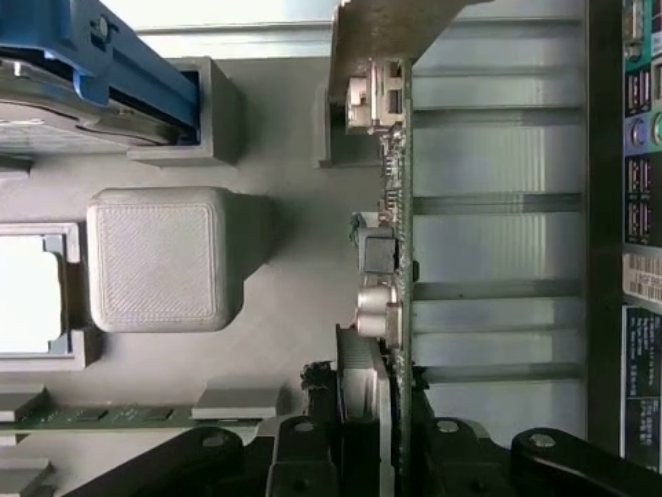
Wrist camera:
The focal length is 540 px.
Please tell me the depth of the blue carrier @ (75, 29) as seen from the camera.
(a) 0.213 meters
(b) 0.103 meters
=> b
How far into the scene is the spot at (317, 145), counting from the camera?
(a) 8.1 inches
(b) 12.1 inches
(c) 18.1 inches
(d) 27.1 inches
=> a
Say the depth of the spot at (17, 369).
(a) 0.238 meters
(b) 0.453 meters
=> a
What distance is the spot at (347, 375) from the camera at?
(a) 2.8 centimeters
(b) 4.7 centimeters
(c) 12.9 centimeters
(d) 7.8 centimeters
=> c
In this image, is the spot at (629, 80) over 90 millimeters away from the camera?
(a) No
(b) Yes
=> b
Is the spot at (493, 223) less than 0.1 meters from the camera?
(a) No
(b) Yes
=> a
